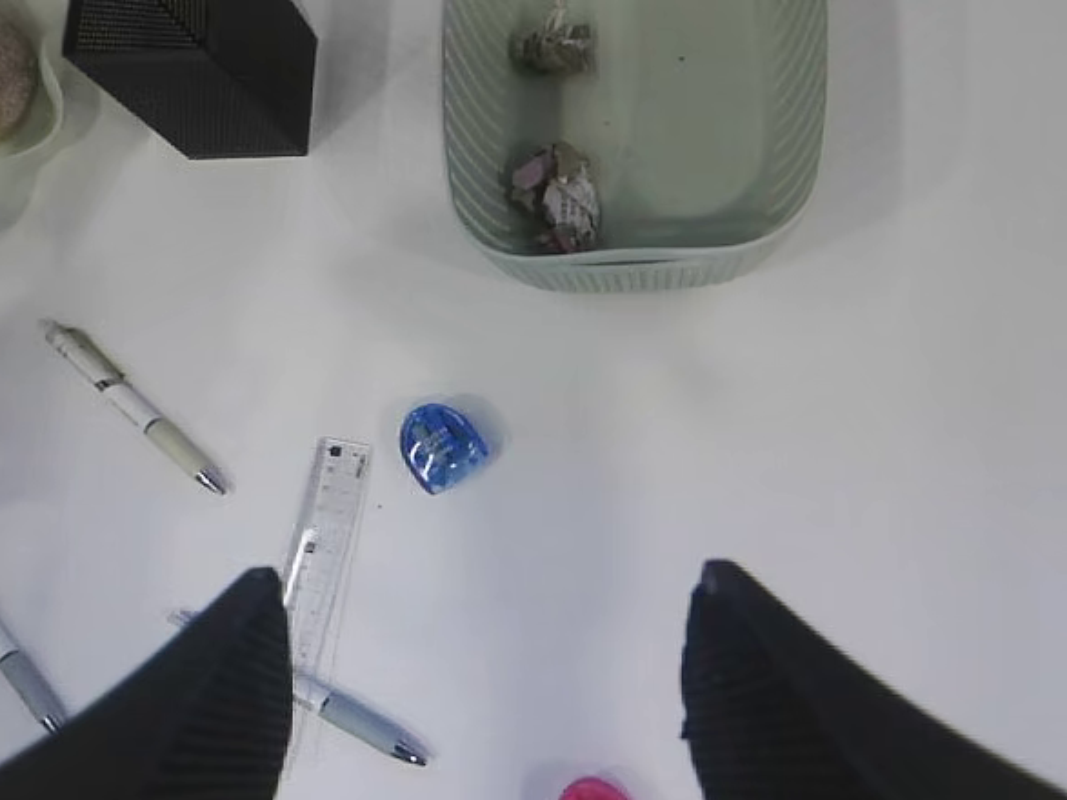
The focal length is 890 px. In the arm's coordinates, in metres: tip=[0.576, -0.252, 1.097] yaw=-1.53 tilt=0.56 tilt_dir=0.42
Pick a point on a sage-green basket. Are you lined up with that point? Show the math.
Sage-green basket: pixel (697, 110)
Going straight down, the gripper lands at: (616, 509)
Offset right in the image ≈ 0.043 m
Offset up in the image ≈ 0.196 m
Image right, in the arm's axes = (cos(yaw), sin(yaw)) = (cos(-1.53), sin(-1.53)) = (0.041, -0.999)
Image up, in the arm's axes = (-sin(yaw), cos(yaw)) = (0.999, 0.041)
Move = offset right · image right + offset up · image up = 0.043 · (0.041, -0.999) + 0.196 · (0.999, 0.041) = (0.198, -0.035) m
Goal = tip + move = (0.576, -0.252) + (0.198, -0.035) = (0.774, -0.287) m
Distance to move = √(0.198² + (-0.035)²) = 0.201 m
Lined up (within 0.02 m)? 0.201 ≥ 0.02, so no
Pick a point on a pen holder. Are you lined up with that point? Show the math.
Pen holder: pixel (217, 73)
Going straight down, the gripper lands at: (616, 509)
Offset right in the image ≈ -0.171 m
Offset up in the image ≈ 0.199 m
Image right, in the arm's axes = (cos(yaw), sin(yaw)) = (cos(-1.53), sin(-1.53)) = (0.041, -0.999)
Image up, in the arm's axes = (-sin(yaw), cos(yaw)) = (0.999, 0.041)
Move = offset right · image right + offset up · image up = -0.171 · (0.041, -0.999) + 0.199 · (0.999, 0.041) = (0.192, 0.179) m
Goal = tip + move = (0.576, -0.252) + (0.192, 0.179) = (0.768, -0.073) m
Distance to move = √(0.192² + 0.179²) = 0.262 m
Lined up (within 0.02 m)? 0.262 ≥ 0.02, so no
